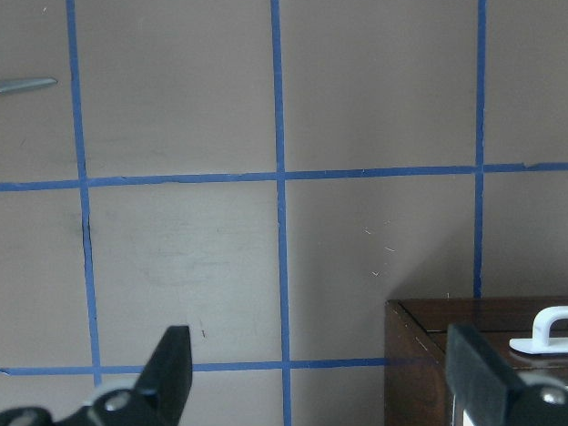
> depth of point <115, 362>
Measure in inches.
20.6
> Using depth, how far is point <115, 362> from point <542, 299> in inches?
21.0
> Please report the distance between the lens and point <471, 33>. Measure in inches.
19.6
